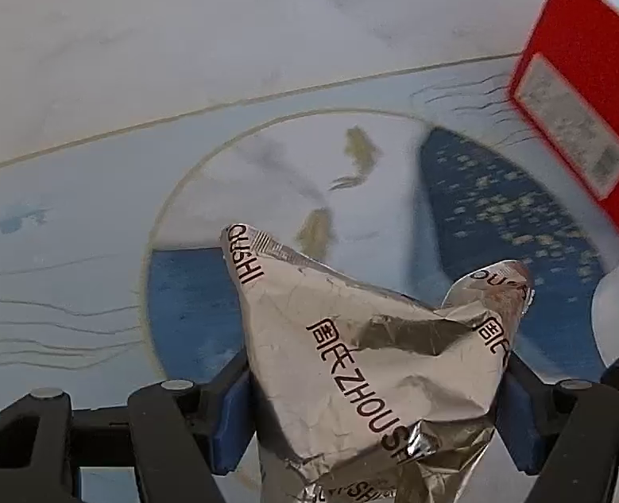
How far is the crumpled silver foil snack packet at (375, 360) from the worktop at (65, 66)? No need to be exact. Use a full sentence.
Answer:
The distance separating the crumpled silver foil snack packet at (375, 360) and the worktop at (65, 66) is roughly 0.31 m.
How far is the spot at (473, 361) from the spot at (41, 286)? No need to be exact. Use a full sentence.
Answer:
The distance separating the spot at (473, 361) and the spot at (41, 286) is roughly 0.21 m.
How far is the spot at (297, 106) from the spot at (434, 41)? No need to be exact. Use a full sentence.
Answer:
The distance separating the spot at (297, 106) and the spot at (434, 41) is roughly 0.14 m.
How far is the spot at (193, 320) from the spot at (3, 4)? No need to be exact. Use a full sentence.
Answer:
The distance separating the spot at (193, 320) and the spot at (3, 4) is roughly 0.30 m.
